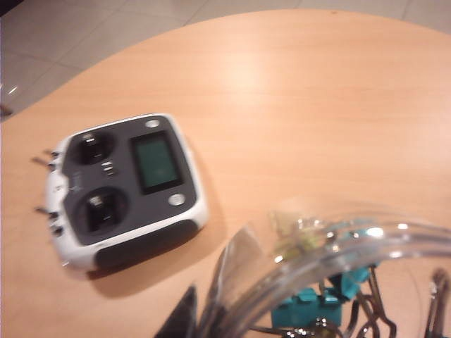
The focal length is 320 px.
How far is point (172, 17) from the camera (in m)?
2.16
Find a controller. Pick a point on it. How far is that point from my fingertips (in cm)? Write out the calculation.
Where the fingertips would meet: at (200, 298), depth: about 9.5 cm
Controller: at (123, 186), depth: about 32.7 cm
Forward = object depth - fingertip depth = 32.7 - 9.5 = 23.2 cm
Right of the fingertips: about -10.1 cm
Down from the fingertips: about -2.1 cm
Distance = sqrt(forward^2 + right^2 + down^2) = sqrt(23.2^2 + (-10.1)^2 + (-2.1)^2) = 25.4 cm
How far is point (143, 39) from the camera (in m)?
2.07
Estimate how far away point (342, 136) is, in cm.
38.9
